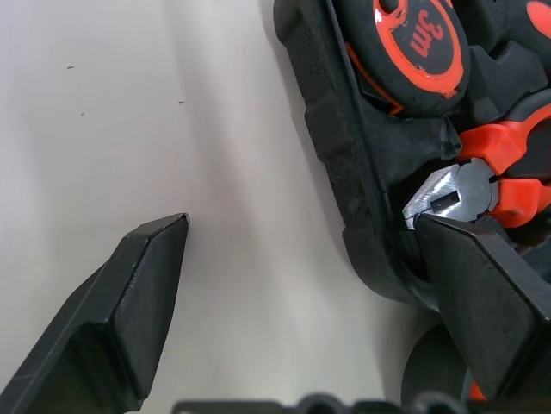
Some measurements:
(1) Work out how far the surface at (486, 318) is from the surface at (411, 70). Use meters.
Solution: 0.076 m.
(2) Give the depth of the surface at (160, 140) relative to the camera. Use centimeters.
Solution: 10.1 cm.
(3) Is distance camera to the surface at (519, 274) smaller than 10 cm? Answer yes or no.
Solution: Yes.
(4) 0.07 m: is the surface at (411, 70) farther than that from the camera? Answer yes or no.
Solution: Yes.
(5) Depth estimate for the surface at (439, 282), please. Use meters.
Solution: 0.089 m.
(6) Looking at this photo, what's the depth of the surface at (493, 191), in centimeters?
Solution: 12.7 cm.
